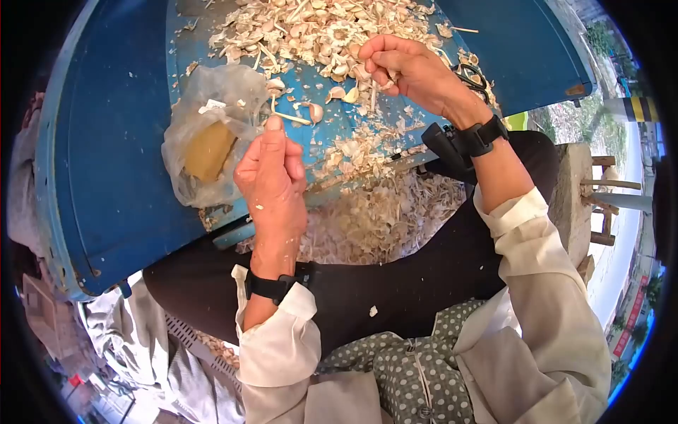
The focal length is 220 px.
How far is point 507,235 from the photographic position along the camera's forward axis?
0.214 m

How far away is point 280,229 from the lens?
0.630 ft

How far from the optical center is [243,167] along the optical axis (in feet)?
0.628

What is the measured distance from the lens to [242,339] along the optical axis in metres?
0.204

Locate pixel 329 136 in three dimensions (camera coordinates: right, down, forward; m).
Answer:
(-0.014, -0.108, 0.301)

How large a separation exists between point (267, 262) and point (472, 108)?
26.0 centimetres

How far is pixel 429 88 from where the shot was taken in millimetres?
179

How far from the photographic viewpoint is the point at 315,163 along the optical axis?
0.995ft

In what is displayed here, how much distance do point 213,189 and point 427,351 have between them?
1.096ft

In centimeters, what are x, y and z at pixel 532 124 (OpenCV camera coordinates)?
(106.5, -47.7, 75.9)

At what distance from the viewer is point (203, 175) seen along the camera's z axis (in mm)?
252

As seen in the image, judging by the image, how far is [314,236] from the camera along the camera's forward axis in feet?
1.822

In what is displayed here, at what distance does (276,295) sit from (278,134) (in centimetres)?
15.7

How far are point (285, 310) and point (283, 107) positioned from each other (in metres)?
0.277

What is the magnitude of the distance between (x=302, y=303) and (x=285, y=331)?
0.123ft

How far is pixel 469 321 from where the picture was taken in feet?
0.800

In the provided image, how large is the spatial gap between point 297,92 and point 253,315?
0.310 meters

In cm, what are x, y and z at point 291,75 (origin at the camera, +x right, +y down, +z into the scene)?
(-7.6, -21.5, 28.8)
